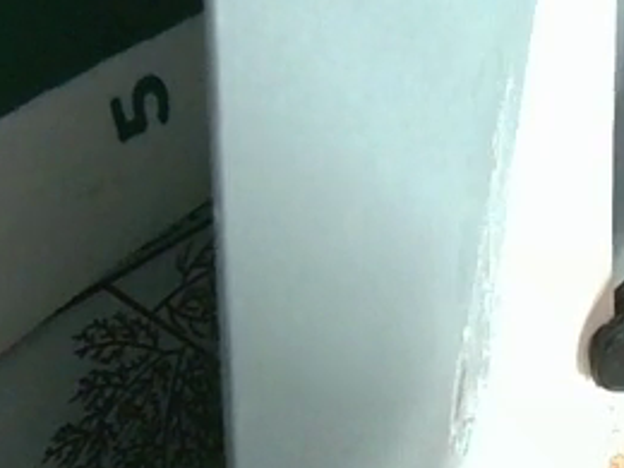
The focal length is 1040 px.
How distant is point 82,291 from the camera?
3.99 inches

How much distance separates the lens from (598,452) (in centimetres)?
27.3

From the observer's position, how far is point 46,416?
0.10 meters

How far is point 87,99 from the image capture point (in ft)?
0.31
